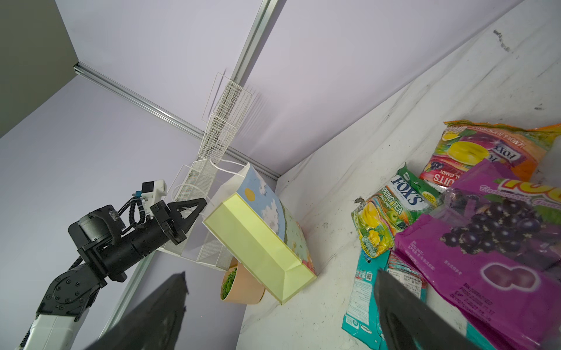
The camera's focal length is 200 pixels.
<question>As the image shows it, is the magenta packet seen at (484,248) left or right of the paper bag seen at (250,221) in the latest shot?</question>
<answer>right</answer>
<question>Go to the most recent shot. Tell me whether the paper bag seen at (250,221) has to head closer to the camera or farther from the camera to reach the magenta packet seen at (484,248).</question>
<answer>closer</answer>
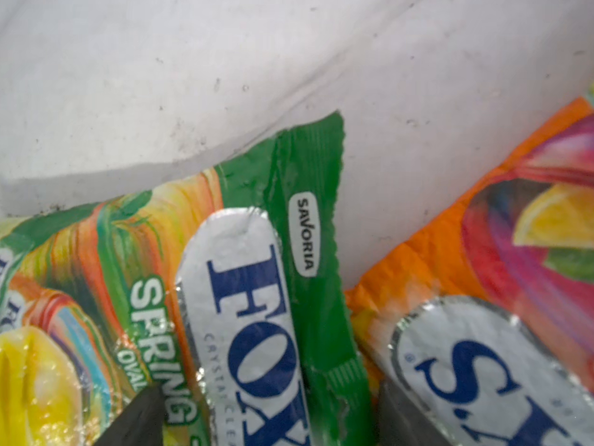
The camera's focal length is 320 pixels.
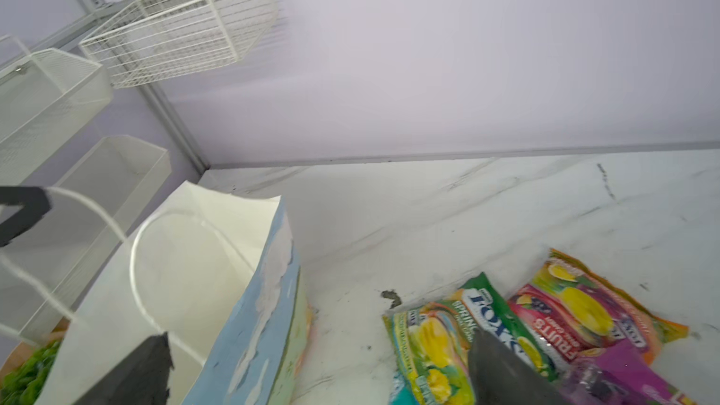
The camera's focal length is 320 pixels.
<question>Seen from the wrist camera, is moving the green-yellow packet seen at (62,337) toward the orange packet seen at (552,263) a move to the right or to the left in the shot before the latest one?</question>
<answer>right</answer>
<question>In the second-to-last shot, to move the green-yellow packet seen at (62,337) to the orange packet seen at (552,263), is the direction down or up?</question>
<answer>up</answer>
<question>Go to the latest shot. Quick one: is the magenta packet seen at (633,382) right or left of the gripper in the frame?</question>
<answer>right</answer>
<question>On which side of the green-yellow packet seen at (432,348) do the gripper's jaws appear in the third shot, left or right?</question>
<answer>left</answer>
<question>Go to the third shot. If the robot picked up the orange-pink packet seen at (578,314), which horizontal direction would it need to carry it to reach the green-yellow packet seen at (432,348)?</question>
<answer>left</answer>
